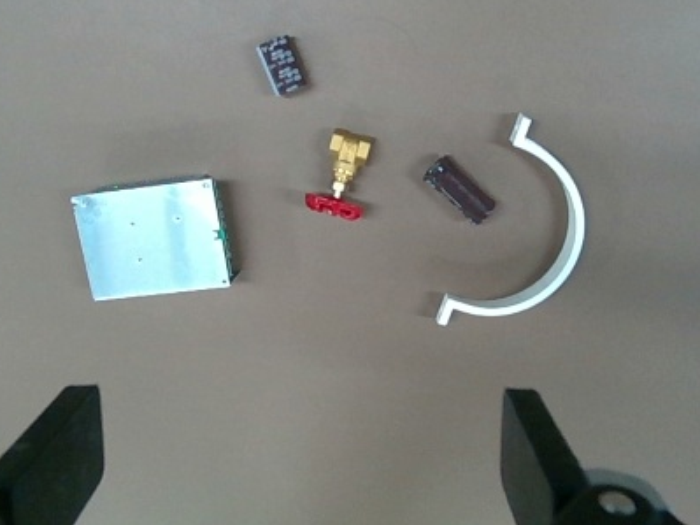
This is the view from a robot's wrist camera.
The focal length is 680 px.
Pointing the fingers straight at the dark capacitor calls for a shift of 0.108 metres right and 0.005 metres up.
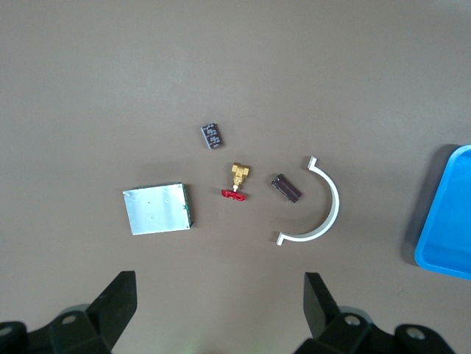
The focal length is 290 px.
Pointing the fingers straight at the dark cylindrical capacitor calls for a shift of 0.106 metres right and 0.007 metres up.
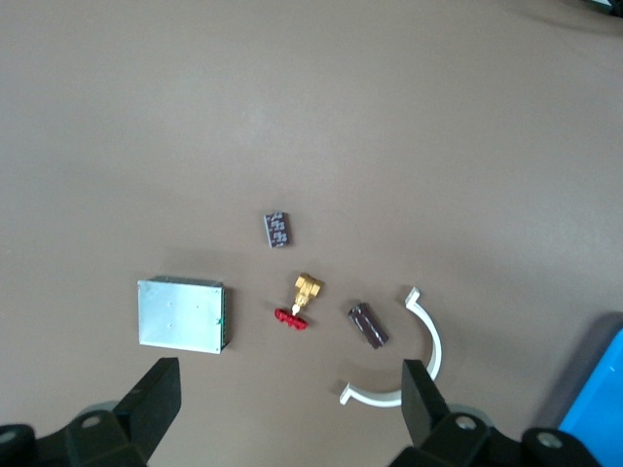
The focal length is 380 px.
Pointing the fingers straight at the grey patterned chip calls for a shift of 0.040 metres left and 0.041 metres up.
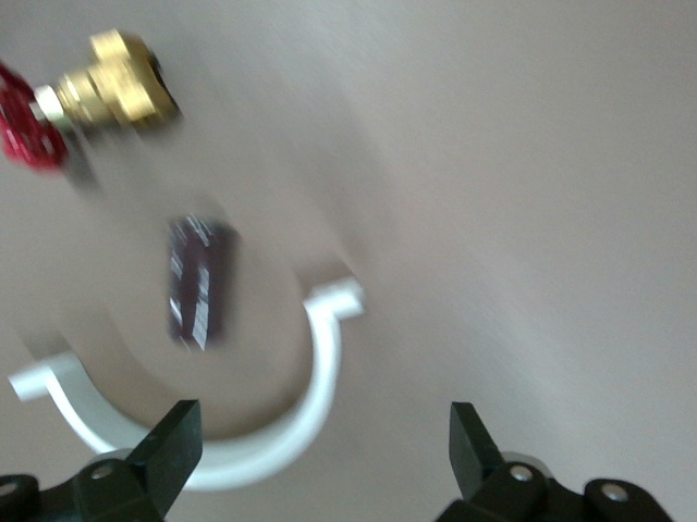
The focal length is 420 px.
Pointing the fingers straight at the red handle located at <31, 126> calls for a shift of 0.138 metres left and 0.123 metres up.
